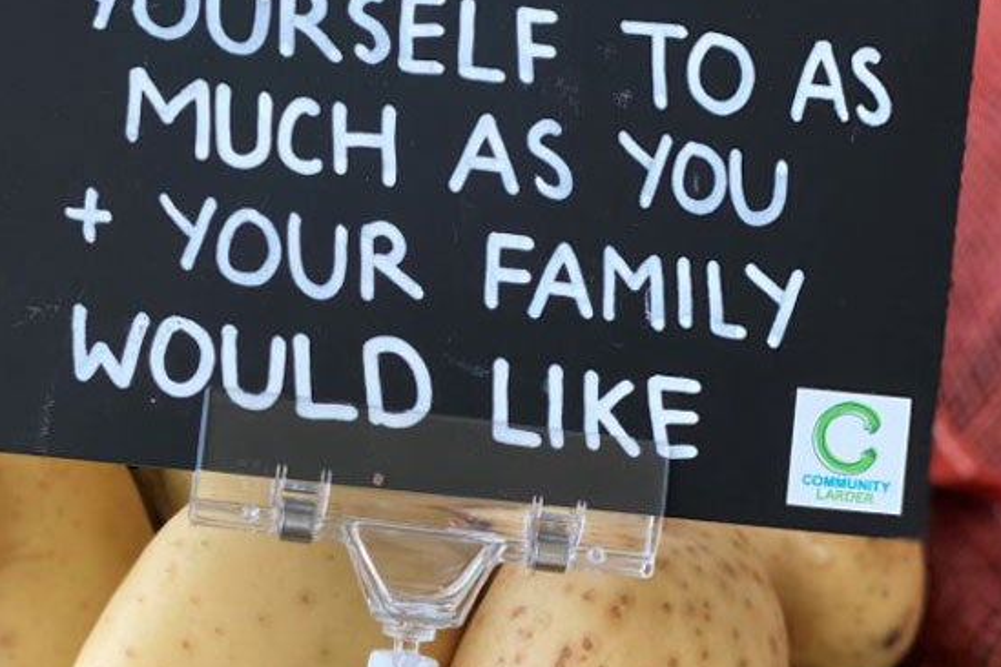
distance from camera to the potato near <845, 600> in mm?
Roughly 652 mm
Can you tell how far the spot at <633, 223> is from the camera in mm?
Roughly 562 mm
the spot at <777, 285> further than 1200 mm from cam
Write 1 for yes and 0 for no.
0
